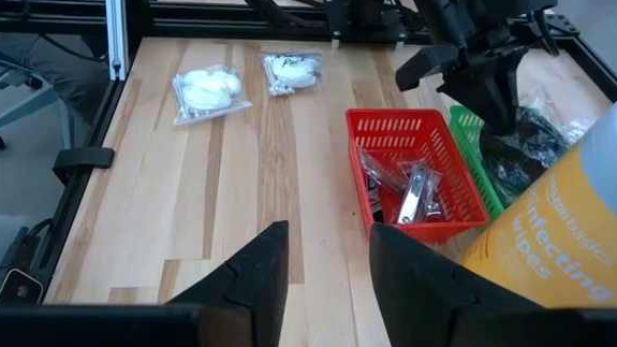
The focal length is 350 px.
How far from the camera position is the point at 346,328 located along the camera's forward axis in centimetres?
30.8

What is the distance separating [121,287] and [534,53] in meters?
0.708

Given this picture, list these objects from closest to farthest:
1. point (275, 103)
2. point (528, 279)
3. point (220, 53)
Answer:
point (528, 279) → point (275, 103) → point (220, 53)

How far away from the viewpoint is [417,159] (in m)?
0.430

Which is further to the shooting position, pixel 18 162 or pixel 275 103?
pixel 18 162

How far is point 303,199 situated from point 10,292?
0.265m

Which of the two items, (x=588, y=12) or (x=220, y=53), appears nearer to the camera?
(x=220, y=53)

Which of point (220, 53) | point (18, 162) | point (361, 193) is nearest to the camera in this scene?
point (361, 193)

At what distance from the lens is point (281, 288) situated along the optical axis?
0.087 meters

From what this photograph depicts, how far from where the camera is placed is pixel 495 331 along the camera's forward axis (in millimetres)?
50

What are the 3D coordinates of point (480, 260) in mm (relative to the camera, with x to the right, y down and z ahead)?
(139, 71, 285)

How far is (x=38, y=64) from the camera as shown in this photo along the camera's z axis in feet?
2.859

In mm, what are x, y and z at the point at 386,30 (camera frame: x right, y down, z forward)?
(126, -231, 567)

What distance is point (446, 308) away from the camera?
0.062 m

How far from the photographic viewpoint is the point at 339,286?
13.01 inches

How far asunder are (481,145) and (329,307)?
244 mm

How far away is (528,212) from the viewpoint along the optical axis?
0.233 meters

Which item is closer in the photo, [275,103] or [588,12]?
[275,103]

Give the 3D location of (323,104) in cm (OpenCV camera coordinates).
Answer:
(2.0, -9.5, 48.1)

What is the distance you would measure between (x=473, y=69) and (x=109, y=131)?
16.13 inches

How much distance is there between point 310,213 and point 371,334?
0.132 meters

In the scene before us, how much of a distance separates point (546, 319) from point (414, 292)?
0.035m

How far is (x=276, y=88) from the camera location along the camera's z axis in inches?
18.69
